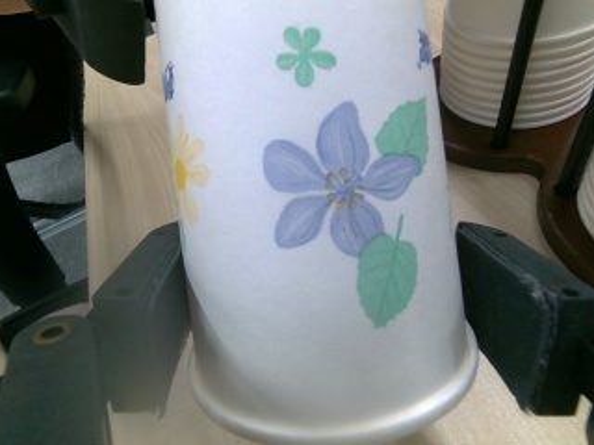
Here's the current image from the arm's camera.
1. For the point at 77,167 and the point at 296,286, whose distance to the camera is larger?
the point at 77,167
2. I need to know which is nearer the camera, the point at 255,208 or the point at 487,67.
the point at 255,208
3. Tell me the distance between the point at 537,405 and the point at 77,167. Use centimeters.
144.5 centimeters
4. What's the depth of the point at 537,405 in this frame, in centimeters?
6.7 centimeters
5. Need depth of the point at 206,353 from the camera. Use centimeters.
7.2 centimeters
